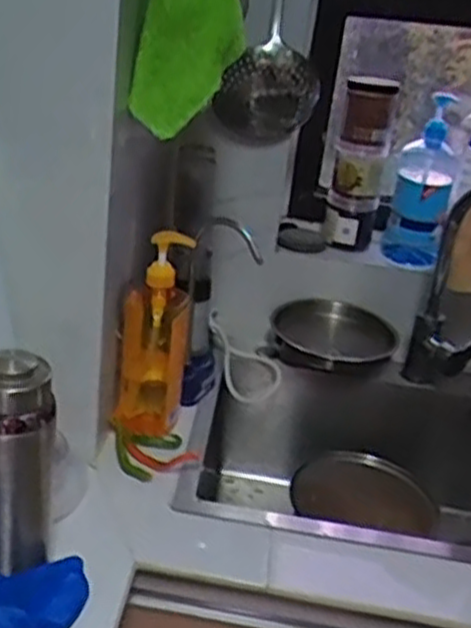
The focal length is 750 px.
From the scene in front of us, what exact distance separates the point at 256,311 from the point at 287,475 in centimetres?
27.4

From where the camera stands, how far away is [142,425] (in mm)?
987

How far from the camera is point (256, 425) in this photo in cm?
121.1

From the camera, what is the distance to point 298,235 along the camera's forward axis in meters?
1.313

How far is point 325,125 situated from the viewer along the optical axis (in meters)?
1.261

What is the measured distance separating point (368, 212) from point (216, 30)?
608mm

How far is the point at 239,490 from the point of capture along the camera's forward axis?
4.150 ft

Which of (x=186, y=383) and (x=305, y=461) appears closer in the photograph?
(x=186, y=383)

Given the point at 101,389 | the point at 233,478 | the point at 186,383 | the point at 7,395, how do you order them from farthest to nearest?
1. the point at 233,478
2. the point at 186,383
3. the point at 101,389
4. the point at 7,395

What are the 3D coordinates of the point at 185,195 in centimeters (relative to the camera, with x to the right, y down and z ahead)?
(-6.9, -16.2, 102.6)

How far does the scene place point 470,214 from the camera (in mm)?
1045

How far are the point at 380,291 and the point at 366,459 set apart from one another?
0.269m

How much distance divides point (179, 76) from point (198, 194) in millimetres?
290

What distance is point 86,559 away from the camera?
0.784m

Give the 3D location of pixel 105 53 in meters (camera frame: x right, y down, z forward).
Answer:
(-0.124, -0.248, 0.699)

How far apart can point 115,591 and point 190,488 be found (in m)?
0.163

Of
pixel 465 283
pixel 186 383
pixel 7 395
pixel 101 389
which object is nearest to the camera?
pixel 7 395

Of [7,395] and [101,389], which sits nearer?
[7,395]

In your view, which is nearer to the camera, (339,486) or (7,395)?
(7,395)

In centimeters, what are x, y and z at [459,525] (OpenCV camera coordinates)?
(35.8, 33.8, 126.2)

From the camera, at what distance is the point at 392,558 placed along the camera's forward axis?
0.877 m

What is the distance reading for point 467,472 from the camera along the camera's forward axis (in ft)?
4.143

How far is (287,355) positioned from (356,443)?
175 mm
